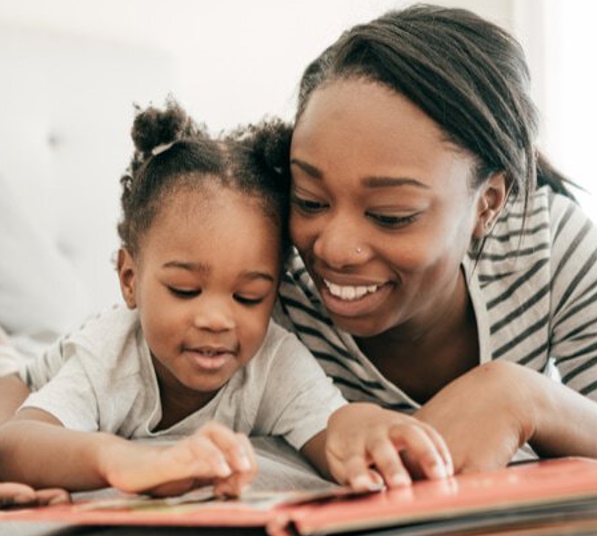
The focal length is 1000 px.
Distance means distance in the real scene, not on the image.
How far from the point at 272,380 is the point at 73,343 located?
237mm

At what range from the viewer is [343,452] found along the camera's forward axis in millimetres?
760

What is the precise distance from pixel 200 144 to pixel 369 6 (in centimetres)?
168

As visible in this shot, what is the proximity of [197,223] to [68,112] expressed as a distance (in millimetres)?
1179

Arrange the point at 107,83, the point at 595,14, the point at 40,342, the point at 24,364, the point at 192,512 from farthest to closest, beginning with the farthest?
1. the point at 595,14
2. the point at 107,83
3. the point at 40,342
4. the point at 24,364
5. the point at 192,512

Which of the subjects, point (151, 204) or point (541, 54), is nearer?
point (151, 204)

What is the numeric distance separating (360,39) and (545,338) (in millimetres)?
419

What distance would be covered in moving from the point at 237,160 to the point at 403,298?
26 centimetres

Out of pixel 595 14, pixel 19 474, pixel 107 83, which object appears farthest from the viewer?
pixel 595 14

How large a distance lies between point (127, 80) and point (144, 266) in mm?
1247

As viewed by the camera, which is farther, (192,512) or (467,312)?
(467,312)

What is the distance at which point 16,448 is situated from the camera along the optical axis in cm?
92

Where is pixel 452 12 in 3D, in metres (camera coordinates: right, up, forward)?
(0.18, 0.29, 1.15)

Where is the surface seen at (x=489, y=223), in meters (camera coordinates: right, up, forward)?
(0.22, 0.05, 1.17)

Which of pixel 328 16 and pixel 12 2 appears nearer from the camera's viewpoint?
pixel 12 2

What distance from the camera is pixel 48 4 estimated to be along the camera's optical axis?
243 centimetres

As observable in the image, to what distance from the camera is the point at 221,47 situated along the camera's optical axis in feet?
9.02

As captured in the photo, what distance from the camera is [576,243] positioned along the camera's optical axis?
1222 mm

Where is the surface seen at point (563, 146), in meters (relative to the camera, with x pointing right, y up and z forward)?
(0.80, 0.37, 3.04)

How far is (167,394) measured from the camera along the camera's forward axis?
3.87ft

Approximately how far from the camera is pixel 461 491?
21.2 inches

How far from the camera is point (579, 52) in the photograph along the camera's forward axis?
3011 millimetres

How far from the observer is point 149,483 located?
2.38ft
